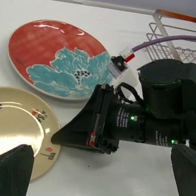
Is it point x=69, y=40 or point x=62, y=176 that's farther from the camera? Point x=69, y=40.
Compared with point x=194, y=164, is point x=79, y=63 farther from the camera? Yes.
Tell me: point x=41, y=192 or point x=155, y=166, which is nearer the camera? Point x=41, y=192.
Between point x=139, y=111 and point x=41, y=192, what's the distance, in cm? 18.6 centimeters.
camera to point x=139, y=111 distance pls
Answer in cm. 35.6 centimeters.
